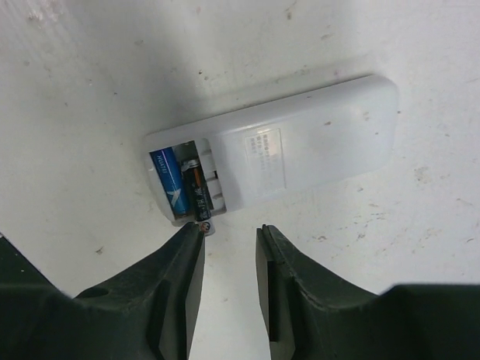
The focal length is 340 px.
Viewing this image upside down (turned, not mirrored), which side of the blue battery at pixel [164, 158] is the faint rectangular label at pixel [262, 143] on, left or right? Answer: left
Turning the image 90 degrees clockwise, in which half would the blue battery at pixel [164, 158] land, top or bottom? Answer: top
